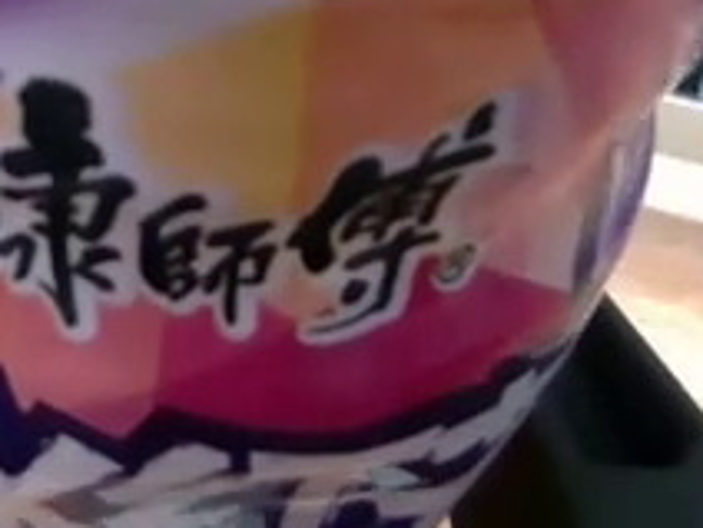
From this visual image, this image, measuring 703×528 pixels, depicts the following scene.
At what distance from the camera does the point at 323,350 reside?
0.065m

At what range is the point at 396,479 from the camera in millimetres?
75

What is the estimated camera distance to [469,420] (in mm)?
74

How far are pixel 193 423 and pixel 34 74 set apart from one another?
0.083 ft

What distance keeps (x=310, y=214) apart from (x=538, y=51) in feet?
0.046

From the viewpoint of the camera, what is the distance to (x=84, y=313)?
0.199 feet

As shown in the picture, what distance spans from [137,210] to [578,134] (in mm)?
24

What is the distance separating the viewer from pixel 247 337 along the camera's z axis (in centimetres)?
6.3

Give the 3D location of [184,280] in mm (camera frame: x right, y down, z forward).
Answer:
(-9, 1, 60)

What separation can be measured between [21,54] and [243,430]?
0.028m

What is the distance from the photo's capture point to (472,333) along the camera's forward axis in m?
0.069

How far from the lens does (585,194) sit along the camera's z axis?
0.221 feet

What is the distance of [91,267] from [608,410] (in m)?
0.051

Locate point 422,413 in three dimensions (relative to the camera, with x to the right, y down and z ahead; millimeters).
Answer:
(4, 9, 71)

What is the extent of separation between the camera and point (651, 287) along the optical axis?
0.532 metres

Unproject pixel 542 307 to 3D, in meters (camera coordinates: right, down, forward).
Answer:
(0.011, 0.003, 0.072)

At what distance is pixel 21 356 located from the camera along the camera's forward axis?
63 millimetres

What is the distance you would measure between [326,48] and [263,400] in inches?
0.92
